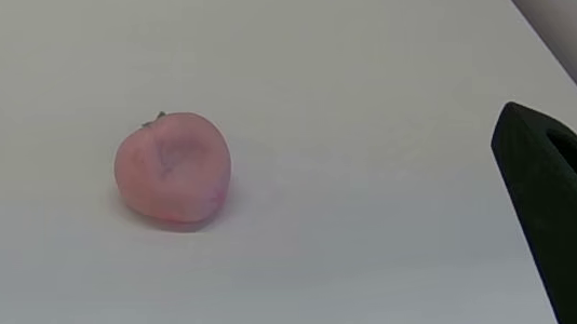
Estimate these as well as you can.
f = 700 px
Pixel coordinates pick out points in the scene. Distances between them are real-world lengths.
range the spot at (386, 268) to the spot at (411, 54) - 22.4 centimetres
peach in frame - Yes
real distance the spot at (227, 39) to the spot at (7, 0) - 20.3 centimetres
